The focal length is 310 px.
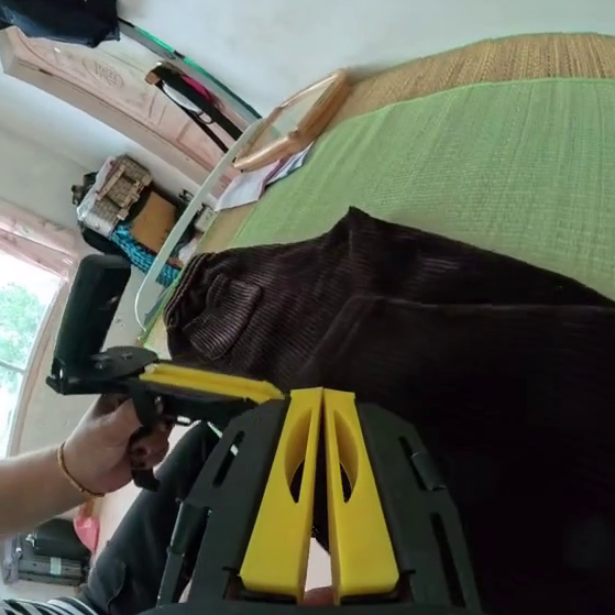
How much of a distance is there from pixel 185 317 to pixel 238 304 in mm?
210

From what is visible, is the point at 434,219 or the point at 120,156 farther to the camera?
the point at 120,156

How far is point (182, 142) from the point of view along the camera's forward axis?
285.4 cm

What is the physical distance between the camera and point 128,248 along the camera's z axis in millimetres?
3541

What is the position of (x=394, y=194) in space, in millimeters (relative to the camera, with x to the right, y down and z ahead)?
(177, -247, 646)

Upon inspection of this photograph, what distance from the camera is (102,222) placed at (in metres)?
3.17

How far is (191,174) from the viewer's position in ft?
10.46

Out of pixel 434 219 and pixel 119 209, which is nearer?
pixel 434 219

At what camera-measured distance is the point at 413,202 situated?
1.916ft

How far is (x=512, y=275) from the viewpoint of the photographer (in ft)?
1.01

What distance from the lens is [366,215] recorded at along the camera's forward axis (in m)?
0.53

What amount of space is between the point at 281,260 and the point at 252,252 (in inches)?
5.18

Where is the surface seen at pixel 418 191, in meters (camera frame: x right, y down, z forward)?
(0.211, -0.238, 0.592)

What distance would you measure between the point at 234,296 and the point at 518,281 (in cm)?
58.8

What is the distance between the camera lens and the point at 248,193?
137.3 cm

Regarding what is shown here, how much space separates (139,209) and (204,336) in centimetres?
341.3

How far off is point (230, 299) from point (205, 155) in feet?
9.19

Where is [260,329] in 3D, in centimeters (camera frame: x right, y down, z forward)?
(-8.9, 3.9, 58.8)

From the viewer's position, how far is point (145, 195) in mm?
3420

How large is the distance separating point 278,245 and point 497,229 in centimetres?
44.1
